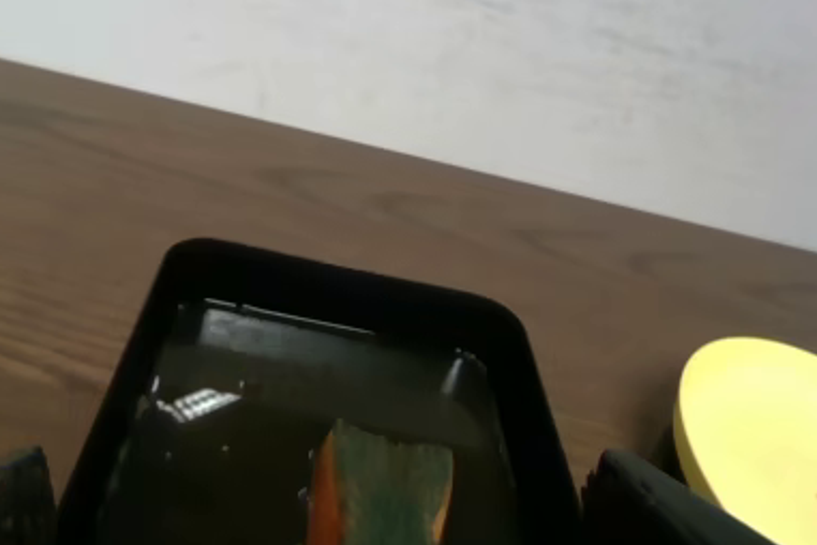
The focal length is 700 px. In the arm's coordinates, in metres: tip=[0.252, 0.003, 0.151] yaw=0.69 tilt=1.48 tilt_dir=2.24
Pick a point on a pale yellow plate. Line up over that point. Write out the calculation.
Pale yellow plate: pixel (809, 451)
Going straight down, the gripper lands: below the picture
Gap right in the picture ≈ 0.288 m
Gap up in the picture ≈ 0.180 m
Picture right, in the arm's axes = (cos(yaw), sin(yaw)) = (cos(0.69), sin(0.69)) = (0.771, 0.637)
Picture up, in the arm's axes = (-sin(yaw), cos(yaw)) = (-0.637, 0.771)
Move = gap right × picture right + gap up × picture up = 0.288 × (0.771, 0.637) + 0.180 × (-0.637, 0.771) = (0.107, 0.322) m
Target = tip + move = (0.252, 0.003) + (0.107, 0.322) = (0.359, 0.325) m
Distance to move = √(0.107² + 0.322²) = 0.339 m
Lined up already (within 0.02 m)? 0.339 ≥ 0.02, so no
